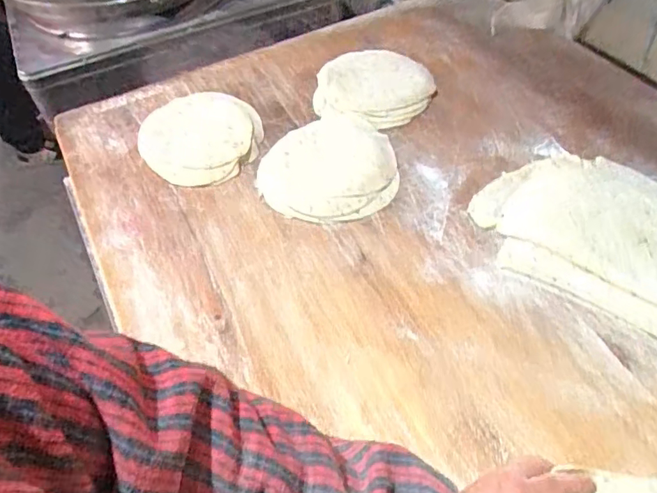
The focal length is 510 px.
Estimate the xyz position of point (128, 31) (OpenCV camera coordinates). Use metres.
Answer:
(-0.485, -0.519, 1.221)

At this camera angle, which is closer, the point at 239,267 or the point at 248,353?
the point at 248,353

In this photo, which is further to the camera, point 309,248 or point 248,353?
point 309,248

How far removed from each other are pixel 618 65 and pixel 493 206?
1.252 ft

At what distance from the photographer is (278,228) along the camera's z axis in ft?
2.019

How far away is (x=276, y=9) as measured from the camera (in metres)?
1.236

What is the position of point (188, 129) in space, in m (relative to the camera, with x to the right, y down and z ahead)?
(-0.194, -0.161, 0.700)

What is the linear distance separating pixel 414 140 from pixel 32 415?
22.61 inches

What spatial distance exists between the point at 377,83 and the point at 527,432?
1.654ft

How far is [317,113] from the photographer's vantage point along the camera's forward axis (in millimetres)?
739

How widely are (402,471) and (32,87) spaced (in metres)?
1.256

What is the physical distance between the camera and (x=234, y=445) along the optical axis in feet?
0.960

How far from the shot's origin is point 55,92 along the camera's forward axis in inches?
51.38

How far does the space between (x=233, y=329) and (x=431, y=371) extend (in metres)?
0.208

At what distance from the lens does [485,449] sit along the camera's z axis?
0.444 meters

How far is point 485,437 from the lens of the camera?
0.450m

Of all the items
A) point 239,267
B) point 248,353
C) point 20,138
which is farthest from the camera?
point 20,138

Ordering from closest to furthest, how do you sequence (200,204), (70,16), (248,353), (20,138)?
(248,353), (200,204), (70,16), (20,138)

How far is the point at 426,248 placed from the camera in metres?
0.581

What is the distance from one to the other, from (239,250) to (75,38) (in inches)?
39.68

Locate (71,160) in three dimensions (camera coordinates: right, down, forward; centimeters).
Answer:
(-36.9, -12.3, 72.4)

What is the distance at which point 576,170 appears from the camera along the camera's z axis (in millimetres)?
622

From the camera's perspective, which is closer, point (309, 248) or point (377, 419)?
point (377, 419)
